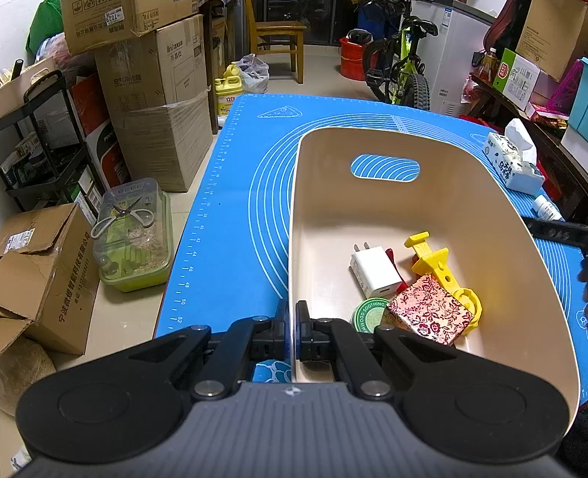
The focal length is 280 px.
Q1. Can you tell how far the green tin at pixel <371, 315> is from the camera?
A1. About 9.5 inches

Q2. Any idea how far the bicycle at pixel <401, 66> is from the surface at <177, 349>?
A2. About 47.7 inches

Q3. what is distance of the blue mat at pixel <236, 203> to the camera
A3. About 14.0 inches

